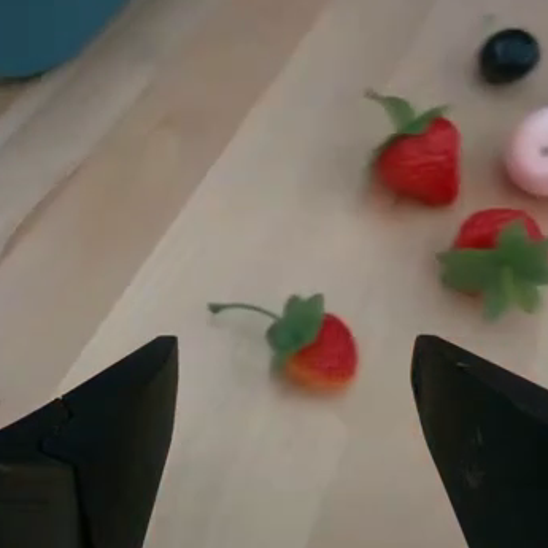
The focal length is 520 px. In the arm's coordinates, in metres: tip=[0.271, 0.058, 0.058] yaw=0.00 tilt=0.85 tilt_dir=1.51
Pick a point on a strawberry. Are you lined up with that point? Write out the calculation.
Strawberry: pixel (312, 340)
Spot straight below the gripper: (255, 429)
Offset right in the picture: about 0.017 m
Offset up in the picture: about 0.024 m
Picture right, in the arm's axes = (cos(yaw), sin(yaw)) = (cos(0.00), sin(0.00)) = (1.000, 0.000)
Picture up, in the arm's axes = (-sin(yaw), cos(yaw)) = (0.000, 1.000)
Move = offset right * picture right + offset up * picture up = 0.017 * (1.000, 0.000) + 0.024 * (0.000, 1.000) = (0.017, 0.024) m
New position = tip + move = (0.271, 0.058) + (0.017, 0.024) = (0.288, 0.082) m
Distance to move = sqrt(0.017^2 + 0.024^2) = 0.029 m
Lined up (within 0.02 m)? 0.029 >= 0.02, so no
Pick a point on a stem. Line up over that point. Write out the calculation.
Stem: pixel (216, 307)
Spot straight below the gripper: (255, 429)
Offset right in the picture: about -0.013 m
Offset up in the picture: about 0.042 m
Picture right, in the arm's axes = (cos(yaw), sin(yaw)) = (cos(0.00), sin(0.00)) = (1.000, 0.000)
Picture up, in the arm's axes = (-sin(yaw), cos(yaw)) = (0.000, 1.000)
Move = offset right * picture right + offset up * picture up = -0.013 * (1.000, 0.000) + 0.042 * (0.000, 1.000) = (-0.013, 0.042) m
New position = tip + move = (0.271, 0.058) + (-0.013, 0.042) = (0.258, 0.100) m
Distance to move = sqrt((-0.013)^2 + 0.042^2) = 0.044 m
Already lined up (within 0.02 m)? 0.044 >= 0.02, so no
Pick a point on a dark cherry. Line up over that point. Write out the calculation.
Dark cherry: pixel (509, 54)
Spot straight below the gripper: (255, 429)
Offset right in the picture: about 0.112 m
Offset up in the picture: about 0.155 m
Picture right, in the arm's axes = (cos(yaw), sin(yaw)) = (cos(0.00), sin(0.00)) = (1.000, 0.000)
Picture up, in the arm's axes = (-sin(yaw), cos(yaw)) = (0.000, 1.000)
Move = offset right * picture right + offset up * picture up = 0.112 * (1.000, 0.000) + 0.155 * (0.000, 1.000) = (0.112, 0.155) m
New position = tip + move = (0.271, 0.058) + (0.112, 0.155) = (0.383, 0.213) m
Distance to move = sqrt(0.112^2 + 0.155^2) = 0.191 m
Already lined up (within 0.02 m)? 0.191 >= 0.02, so no
